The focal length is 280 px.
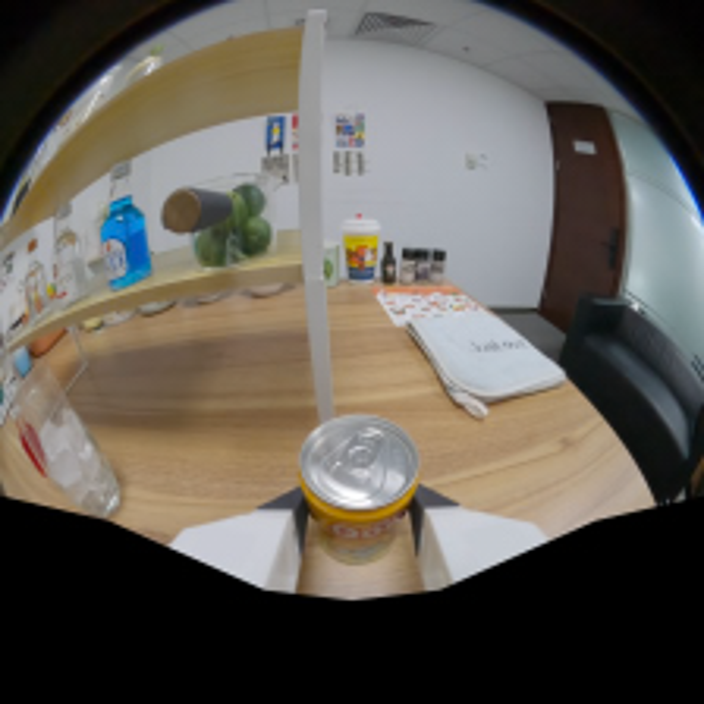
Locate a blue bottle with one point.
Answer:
(127, 240)

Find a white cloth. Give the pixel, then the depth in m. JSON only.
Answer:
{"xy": [479, 353], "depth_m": 0.326}

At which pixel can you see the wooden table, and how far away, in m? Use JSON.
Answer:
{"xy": [205, 410], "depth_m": 0.265}

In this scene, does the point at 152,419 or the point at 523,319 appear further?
the point at 523,319

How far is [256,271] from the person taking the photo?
140mm

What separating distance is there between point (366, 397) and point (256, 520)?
207 millimetres

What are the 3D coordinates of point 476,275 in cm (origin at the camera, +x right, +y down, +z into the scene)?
(107.2, -68.5, 214.2)

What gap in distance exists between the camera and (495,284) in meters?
2.219

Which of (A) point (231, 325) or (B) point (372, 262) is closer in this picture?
(A) point (231, 325)

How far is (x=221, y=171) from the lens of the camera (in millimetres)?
1418

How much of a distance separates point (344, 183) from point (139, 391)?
183.2cm

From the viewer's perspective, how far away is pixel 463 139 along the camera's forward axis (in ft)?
4.926

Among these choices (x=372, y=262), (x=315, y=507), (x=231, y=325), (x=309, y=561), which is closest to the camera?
(x=315, y=507)

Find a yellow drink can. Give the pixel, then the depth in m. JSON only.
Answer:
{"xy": [359, 491], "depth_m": 0.102}

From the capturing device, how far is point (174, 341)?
0.403 meters

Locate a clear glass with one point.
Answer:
(61, 447)

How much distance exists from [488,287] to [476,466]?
2420mm

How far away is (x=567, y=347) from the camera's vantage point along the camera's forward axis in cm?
131.4

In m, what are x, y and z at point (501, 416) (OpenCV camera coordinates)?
(0.158, 0.066, 0.255)

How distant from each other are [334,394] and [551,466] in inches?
9.41

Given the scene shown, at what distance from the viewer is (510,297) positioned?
2313mm

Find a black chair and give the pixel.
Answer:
[636, 385]

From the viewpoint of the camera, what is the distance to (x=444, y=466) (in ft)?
0.685
